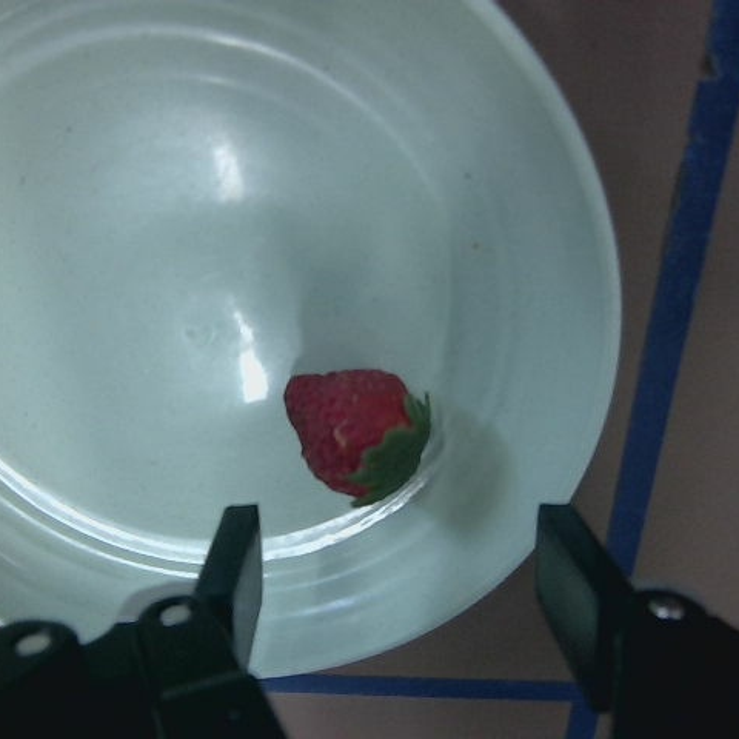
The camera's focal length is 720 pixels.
Along the approach axis only, how far from the fingertips to the plate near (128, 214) in inches? Digits only.
0.7
how far to the strawberry from the fingertips
I need it in inches. Digits only.
1.1
In the wrist camera, up or down from the end effector centerline, how far is the plate in inches? Digits only. Use signs: + is down.
-2.8
The plate sideways from the fingers: how far in inches? Digits only. Positive means right.
-2.4
